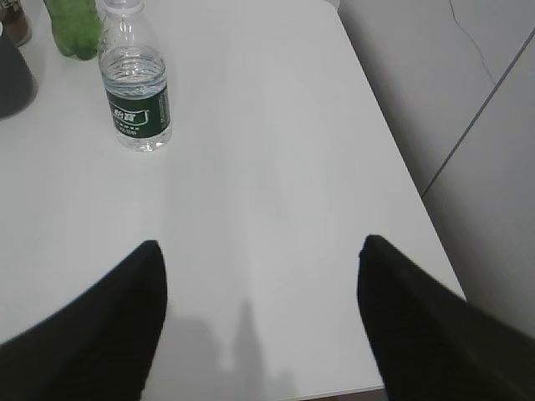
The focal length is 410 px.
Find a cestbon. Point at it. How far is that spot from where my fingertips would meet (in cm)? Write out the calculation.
Where the fingertips would meet: pixel (265, 271), depth: about 12.1 cm
Cestbon: pixel (135, 88), depth: about 39.0 cm
Ahead = object depth - fingertip depth = 39.0 - 12.1 = 26.9 cm
Right of the fingertips: about -12.5 cm
Down from the fingertips: about -11.7 cm
Total distance = sqrt(ahead^2 + right^2 + down^2) = sqrt(26.9^2 + (-12.5)^2 + (-11.7)^2) = 31.9 cm
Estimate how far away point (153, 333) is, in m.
0.107
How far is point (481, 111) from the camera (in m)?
0.408
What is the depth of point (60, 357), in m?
0.065
